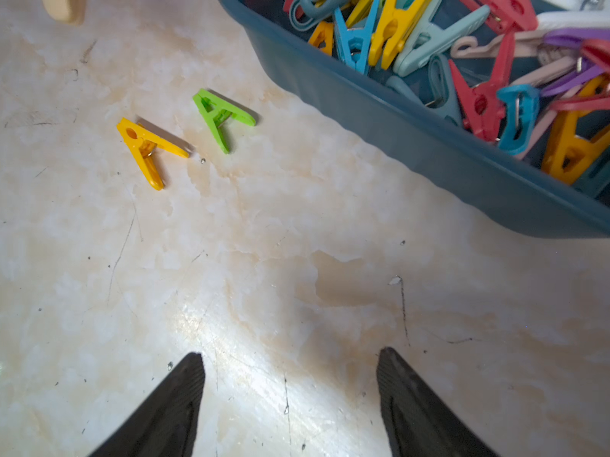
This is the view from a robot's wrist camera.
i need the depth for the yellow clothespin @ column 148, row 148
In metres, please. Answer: 0.174 m.
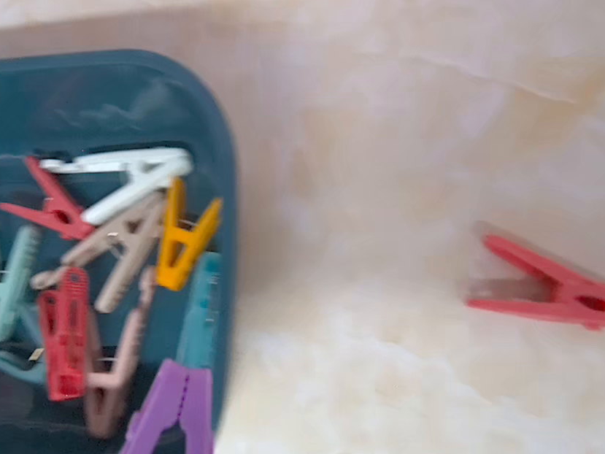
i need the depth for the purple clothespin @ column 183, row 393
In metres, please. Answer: 0.091 m.
